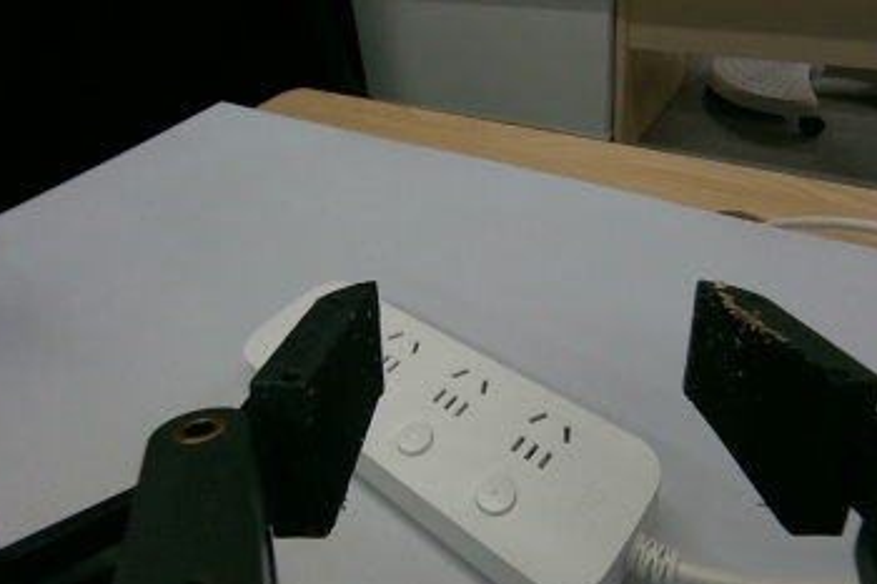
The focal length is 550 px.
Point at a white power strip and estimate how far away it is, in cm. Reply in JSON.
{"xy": [524, 482], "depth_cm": 20.0}
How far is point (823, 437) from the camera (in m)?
0.07
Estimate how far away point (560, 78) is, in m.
1.46
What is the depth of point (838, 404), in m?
0.07
